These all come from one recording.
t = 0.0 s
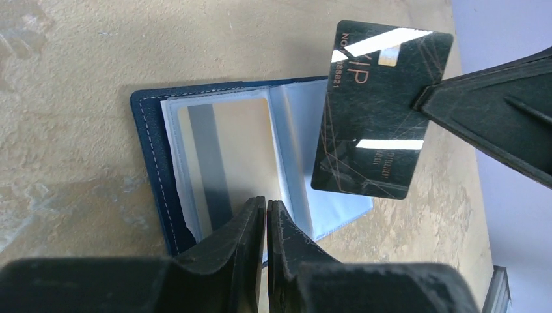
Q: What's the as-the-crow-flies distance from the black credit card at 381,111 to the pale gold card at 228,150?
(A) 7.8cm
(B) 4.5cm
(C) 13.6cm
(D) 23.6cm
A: (A) 7.8cm
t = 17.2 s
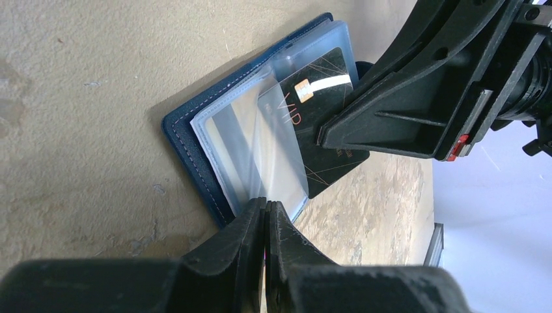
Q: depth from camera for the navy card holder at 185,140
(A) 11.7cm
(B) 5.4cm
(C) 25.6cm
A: (A) 11.7cm
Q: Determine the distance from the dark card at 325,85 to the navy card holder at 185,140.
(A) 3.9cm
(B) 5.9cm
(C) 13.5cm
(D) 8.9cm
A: (D) 8.9cm
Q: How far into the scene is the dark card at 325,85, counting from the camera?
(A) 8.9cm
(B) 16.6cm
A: (B) 16.6cm
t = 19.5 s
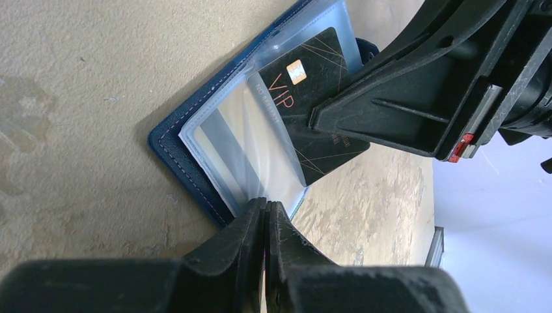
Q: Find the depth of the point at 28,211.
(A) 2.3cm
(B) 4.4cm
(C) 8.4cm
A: (C) 8.4cm
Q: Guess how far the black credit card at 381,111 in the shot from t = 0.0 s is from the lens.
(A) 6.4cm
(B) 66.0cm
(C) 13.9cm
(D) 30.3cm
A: (C) 13.9cm
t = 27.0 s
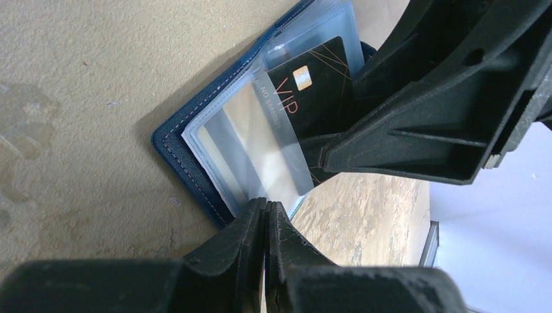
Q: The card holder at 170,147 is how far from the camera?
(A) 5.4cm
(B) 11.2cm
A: (B) 11.2cm
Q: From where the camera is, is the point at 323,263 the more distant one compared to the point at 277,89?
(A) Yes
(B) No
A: (B) No
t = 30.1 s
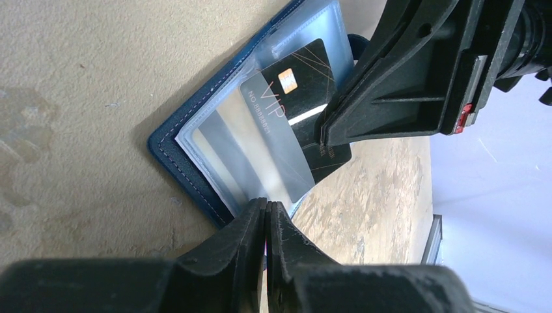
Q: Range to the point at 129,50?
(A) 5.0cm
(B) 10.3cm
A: (B) 10.3cm
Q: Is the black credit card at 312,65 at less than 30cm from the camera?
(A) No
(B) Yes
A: (B) Yes
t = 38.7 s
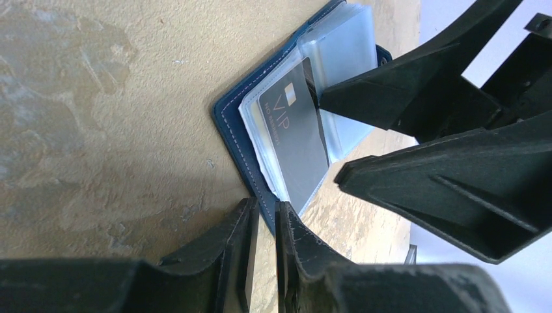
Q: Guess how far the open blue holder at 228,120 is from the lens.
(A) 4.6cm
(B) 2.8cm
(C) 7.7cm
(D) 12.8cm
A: (D) 12.8cm
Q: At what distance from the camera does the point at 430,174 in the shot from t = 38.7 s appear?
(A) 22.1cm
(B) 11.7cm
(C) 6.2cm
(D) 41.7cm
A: (B) 11.7cm
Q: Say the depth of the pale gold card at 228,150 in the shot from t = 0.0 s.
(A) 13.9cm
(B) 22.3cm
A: (A) 13.9cm
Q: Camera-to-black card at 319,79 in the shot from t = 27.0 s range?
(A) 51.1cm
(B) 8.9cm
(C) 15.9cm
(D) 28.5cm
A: (C) 15.9cm
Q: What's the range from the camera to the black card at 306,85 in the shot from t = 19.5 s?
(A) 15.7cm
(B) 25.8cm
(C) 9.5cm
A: (A) 15.7cm
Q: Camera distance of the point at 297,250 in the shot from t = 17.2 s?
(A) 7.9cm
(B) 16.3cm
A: (A) 7.9cm
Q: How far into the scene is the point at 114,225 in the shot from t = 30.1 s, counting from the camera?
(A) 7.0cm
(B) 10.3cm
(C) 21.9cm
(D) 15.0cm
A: (B) 10.3cm
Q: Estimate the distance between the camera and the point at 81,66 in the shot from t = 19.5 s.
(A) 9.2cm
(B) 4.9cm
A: (A) 9.2cm
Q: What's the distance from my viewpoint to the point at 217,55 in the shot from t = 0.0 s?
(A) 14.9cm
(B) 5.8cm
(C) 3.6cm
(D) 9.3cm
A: (A) 14.9cm
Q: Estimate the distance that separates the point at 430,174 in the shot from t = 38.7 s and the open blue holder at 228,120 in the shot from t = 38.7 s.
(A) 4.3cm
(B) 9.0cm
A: (B) 9.0cm
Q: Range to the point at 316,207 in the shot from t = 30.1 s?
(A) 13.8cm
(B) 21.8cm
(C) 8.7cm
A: (B) 21.8cm
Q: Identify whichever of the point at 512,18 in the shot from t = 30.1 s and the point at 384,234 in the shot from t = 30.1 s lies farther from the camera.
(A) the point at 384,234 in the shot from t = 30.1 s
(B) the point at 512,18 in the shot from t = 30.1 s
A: (A) the point at 384,234 in the shot from t = 30.1 s
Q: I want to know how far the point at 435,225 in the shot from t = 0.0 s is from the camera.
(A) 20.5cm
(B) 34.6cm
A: (B) 34.6cm
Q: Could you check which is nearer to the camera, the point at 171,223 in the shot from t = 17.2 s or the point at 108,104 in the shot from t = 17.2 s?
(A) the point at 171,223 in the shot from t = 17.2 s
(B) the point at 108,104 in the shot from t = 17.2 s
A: (B) the point at 108,104 in the shot from t = 17.2 s
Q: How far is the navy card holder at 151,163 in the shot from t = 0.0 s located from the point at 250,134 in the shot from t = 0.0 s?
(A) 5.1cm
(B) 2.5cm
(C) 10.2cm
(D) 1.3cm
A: (A) 5.1cm
